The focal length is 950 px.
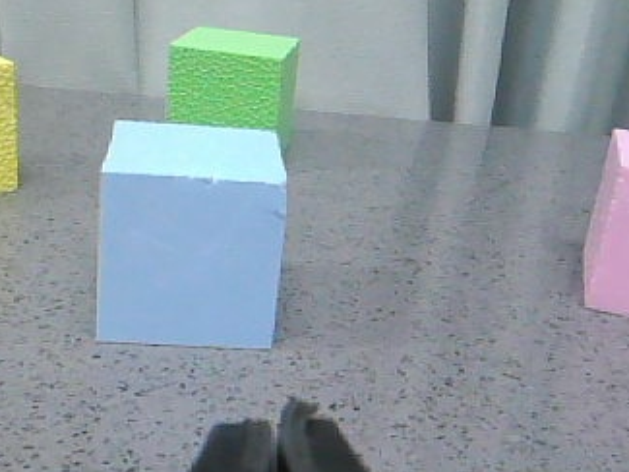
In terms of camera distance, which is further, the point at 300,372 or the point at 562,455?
the point at 300,372

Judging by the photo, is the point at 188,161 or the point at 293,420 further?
the point at 188,161

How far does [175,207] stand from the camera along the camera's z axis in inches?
11.71

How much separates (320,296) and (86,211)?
0.125 m

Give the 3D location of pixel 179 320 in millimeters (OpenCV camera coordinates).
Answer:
(-45, 28, 312)

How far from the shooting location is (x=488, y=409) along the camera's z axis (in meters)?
0.301

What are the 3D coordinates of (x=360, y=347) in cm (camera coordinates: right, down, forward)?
(1.6, 3.9, 33.0)

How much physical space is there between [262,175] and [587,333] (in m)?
0.143

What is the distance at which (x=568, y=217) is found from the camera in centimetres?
48.5

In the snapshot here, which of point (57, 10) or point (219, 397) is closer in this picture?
point (219, 397)

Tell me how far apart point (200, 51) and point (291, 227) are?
11.6 cm

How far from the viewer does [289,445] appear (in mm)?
113

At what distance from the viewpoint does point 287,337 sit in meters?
0.330

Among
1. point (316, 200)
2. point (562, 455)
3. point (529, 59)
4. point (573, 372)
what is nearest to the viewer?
point (562, 455)

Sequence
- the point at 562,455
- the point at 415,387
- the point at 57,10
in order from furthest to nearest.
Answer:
1. the point at 57,10
2. the point at 415,387
3. the point at 562,455

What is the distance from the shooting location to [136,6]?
24.42 inches

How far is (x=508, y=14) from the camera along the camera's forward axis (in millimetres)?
644

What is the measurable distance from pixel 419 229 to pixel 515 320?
9.5cm

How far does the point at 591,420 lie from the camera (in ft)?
0.990

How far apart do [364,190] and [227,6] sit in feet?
0.651

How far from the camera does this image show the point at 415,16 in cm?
62.6

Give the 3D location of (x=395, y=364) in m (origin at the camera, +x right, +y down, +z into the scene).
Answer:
(0.027, 0.044, 0.321)

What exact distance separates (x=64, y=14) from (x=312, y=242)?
291 millimetres
